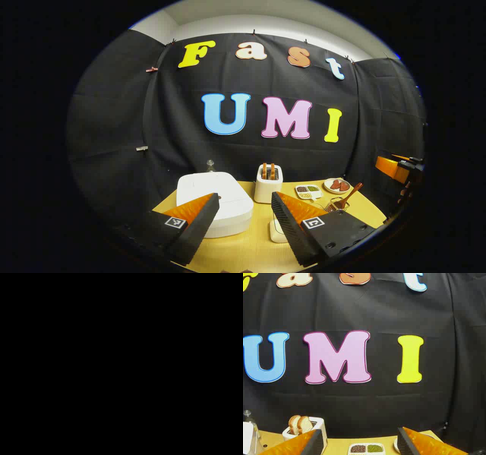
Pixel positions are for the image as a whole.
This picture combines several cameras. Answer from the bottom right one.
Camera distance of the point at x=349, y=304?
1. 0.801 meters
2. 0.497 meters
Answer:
1
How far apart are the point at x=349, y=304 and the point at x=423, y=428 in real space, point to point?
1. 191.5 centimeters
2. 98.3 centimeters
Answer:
2
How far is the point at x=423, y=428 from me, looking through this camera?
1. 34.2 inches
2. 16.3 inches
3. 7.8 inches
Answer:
1
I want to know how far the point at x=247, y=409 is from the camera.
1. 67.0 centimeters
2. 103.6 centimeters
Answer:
1
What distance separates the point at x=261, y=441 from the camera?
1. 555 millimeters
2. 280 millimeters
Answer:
1
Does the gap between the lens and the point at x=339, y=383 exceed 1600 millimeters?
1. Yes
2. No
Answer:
2
